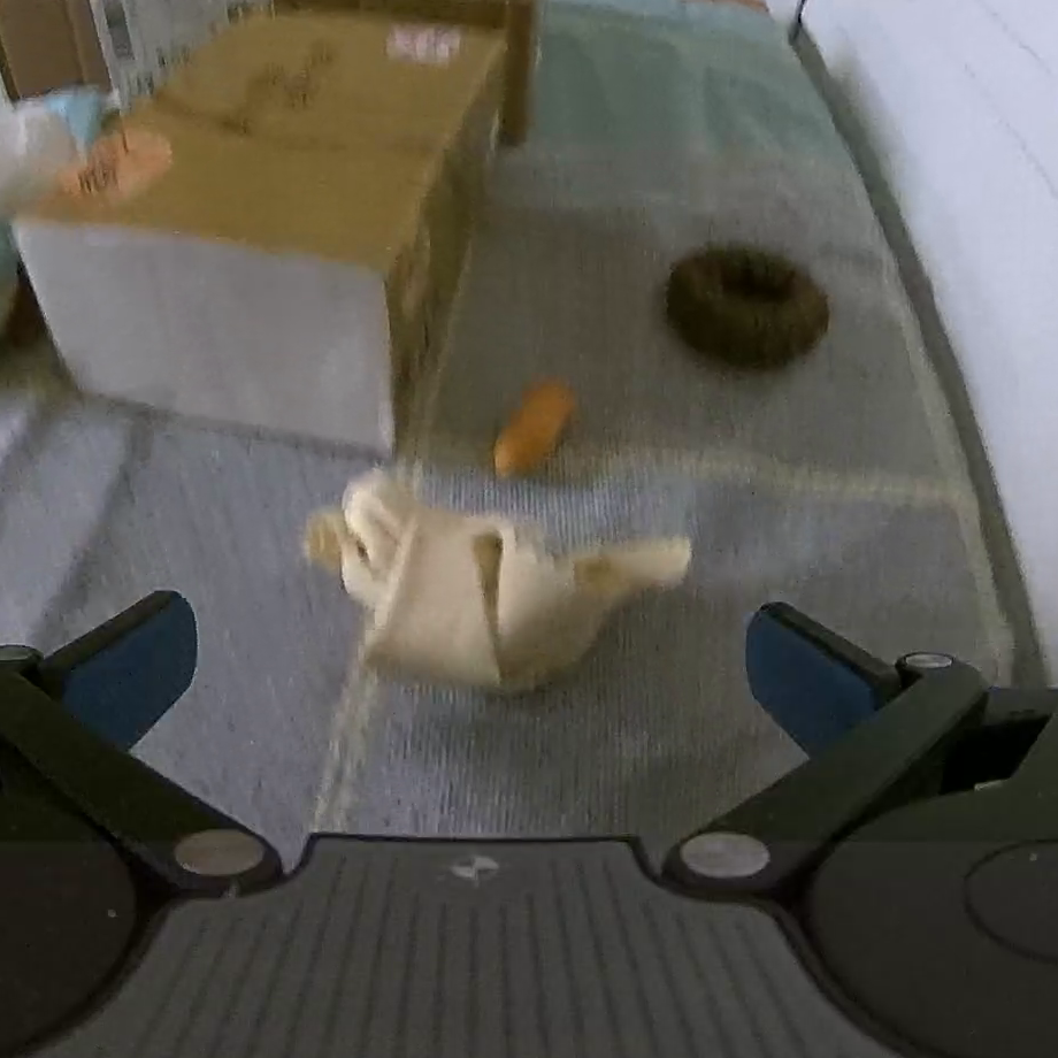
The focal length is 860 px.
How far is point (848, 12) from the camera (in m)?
0.388
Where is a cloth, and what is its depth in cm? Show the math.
Pixel: (468, 602)
Edge pixels: (466, 686), (503, 518)
Size in the image = √((503 − 466)² + (686 − 518)²) = 172 px
Physical size ≈ 3.2 cm
Depth = focal length × physical size ÷ size in the image = 860 × 3.2 ÷ 172 = 16.0 cm
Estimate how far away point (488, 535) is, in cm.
15.8
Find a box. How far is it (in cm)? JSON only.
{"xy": [258, 253], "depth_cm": 17.3}
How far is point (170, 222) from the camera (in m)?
0.177
